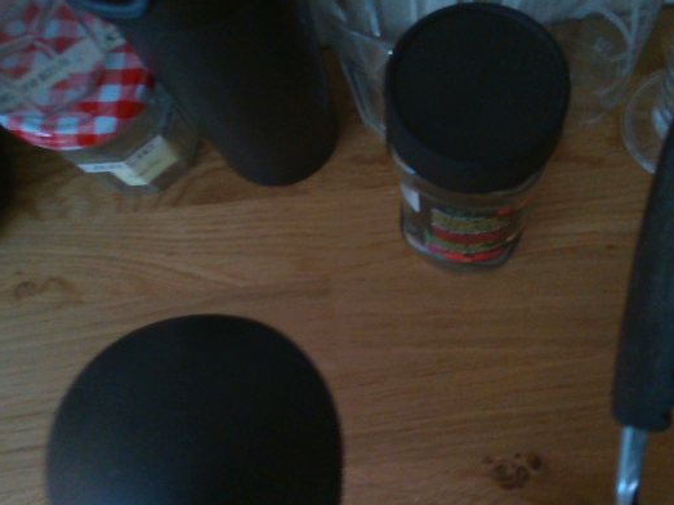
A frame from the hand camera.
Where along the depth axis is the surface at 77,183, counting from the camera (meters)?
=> 0.462 m
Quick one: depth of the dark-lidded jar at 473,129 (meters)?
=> 0.272 m
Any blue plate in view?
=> No
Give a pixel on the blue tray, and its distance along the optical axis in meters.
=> Not found
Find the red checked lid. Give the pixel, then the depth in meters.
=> 65,84, 0.353 m
